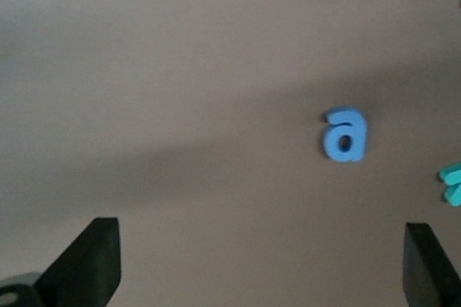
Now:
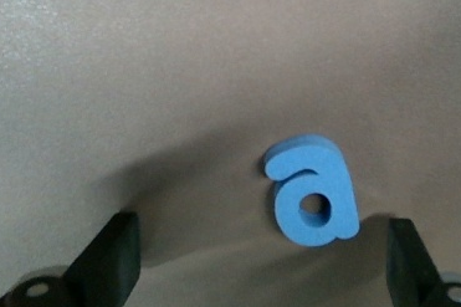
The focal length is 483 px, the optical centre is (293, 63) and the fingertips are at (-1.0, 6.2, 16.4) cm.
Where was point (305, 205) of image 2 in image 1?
[341, 140]
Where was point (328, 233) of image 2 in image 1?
[347, 156]
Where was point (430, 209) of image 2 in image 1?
[394, 158]
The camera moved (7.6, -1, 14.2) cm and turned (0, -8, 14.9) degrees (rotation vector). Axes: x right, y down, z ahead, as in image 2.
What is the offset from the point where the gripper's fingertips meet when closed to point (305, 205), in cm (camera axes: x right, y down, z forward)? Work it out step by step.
In image 1: (341, 140)
Lens distortion: small
Corrected for the turn = (341, 140) rotated by (0, 8, -14.9) degrees = (429, 118)
Disparity in x = 429 − 305 = 124 px
Pixels from centre = 429 − 293 = 136 px
Depth = (focal length × move right − pixels from centre × move ahead) ÷ disparity = (483 × 7.6 − 136 × 14.2) ÷ 124 = (3670.8 − 1931.2) ÷ 124 = 1739.6 ÷ 124 = 14.0 cm
Right of the camera = (x − centre x) × depth ÷ focal length = (305 − 293) × 14.0 ÷ 483 = 0.3 cm
Down from the camera = (y − centre y) × depth ÷ focal length = (205 − 63) × 14.0 ÷ 483 = 4.1 cm
Offset = (right, down, depth) − fingertips = (0.3, 4.1, 14.0) − (-1.0, 6.2, 16.4) = (1.3, -2.1, -2.4) cm
Between the fingers? no
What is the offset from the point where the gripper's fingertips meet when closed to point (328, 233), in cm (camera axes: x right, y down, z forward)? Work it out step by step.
In image 1: (347, 156)
Lens distortion: small
Corrected for the turn = (347, 156) rotated by (0, 8, -14.9) degrees = (439, 132)
Disparity in x = 439 − 328 = 111 px
Pixels from centre = 439 − 293 = 146 px
Depth = (focal length × move right − pixels from centre × move ahead) ÷ disparity = (483 × 7.6 − 146 × 14.2) ÷ 111 = (3670.8 − 2073.2) ÷ 111 = 1597.6 ÷ 111 = 14.4 cm
Right of the camera = (x − centre x) × depth ÷ focal length = (328 − 293) × 14.4 ÷ 483 = 1.0 cm
Down from the camera = (y − centre y) × depth ÷ focal length = (233 − 63) × 14.4 ÷ 483 = 5.1 cm
Offset = (right, down, depth) − fingertips = (1.0, 5.1, 14.4) − (-1.0, 6.2, 16.4) = (2.0, -1.1, -2.0) cm
Between the fingers? maybe
